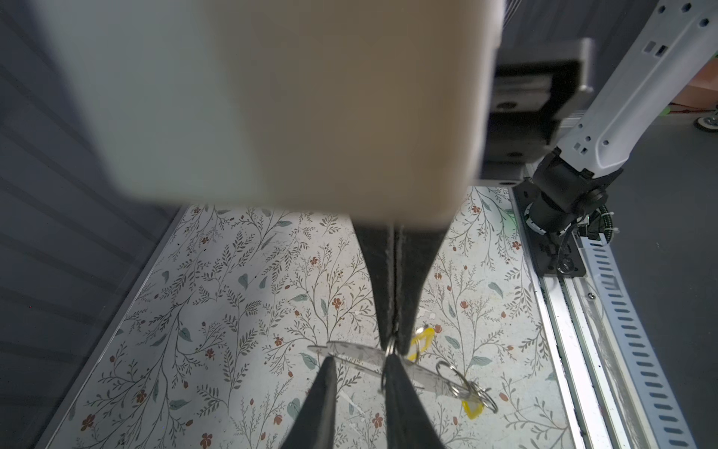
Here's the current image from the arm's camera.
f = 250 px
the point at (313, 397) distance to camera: 72 mm
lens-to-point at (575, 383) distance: 331 mm
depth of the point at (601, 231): 438 mm
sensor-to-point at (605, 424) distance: 309 mm
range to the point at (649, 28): 237 mm
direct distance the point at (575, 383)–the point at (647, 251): 256 mm
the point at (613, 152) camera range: 299 mm
